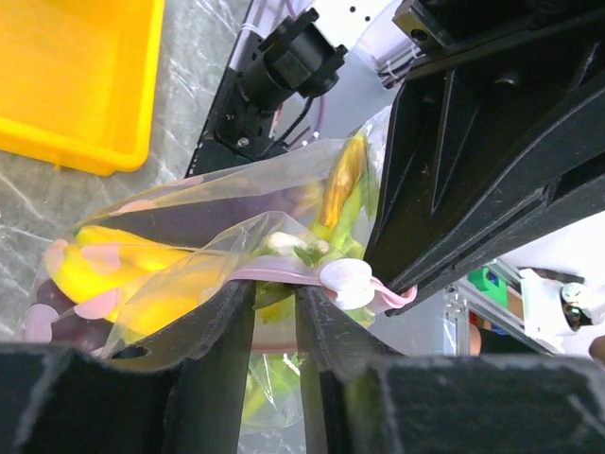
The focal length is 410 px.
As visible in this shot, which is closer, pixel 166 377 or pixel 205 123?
pixel 166 377

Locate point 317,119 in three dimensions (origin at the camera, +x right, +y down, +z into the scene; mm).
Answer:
(22, -164, 627)

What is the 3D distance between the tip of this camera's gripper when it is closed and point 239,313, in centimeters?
3.7

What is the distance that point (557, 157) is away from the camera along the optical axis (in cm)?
10.0

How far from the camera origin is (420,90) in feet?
0.467

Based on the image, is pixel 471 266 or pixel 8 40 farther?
pixel 8 40

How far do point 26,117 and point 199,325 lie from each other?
1.202 ft

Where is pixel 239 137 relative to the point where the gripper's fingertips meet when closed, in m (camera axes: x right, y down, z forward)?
(-0.067, -0.129, 0.355)

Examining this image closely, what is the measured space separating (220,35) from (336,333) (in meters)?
0.551

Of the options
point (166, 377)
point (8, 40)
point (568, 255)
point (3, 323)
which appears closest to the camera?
point (166, 377)

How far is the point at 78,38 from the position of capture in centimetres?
40.8

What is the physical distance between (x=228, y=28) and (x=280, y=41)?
0.559 ft

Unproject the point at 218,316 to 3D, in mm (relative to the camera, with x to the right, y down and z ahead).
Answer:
(-20, 22, 98)

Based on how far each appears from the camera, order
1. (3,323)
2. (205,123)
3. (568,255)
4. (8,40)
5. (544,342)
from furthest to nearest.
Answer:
(568,255), (544,342), (205,123), (8,40), (3,323)

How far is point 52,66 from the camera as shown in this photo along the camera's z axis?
38.3 cm

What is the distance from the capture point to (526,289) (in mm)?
903

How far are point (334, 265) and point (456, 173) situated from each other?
4.8 cm

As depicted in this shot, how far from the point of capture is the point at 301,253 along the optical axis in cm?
13.4

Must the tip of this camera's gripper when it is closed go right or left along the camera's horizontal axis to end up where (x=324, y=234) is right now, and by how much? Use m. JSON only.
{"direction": "right", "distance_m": 0.018}

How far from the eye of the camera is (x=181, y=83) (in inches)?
18.94

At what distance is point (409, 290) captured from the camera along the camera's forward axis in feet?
0.435

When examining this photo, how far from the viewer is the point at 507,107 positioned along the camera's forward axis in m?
0.122

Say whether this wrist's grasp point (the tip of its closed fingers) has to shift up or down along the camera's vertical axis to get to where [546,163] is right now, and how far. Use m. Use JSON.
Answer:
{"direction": "up", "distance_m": 0.034}

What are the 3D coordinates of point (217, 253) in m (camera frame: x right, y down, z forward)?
(-0.030, 0.009, 0.145)

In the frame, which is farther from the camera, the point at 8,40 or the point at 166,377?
the point at 8,40

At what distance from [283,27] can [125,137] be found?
0.201m

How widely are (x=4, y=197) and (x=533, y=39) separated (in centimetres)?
38.0
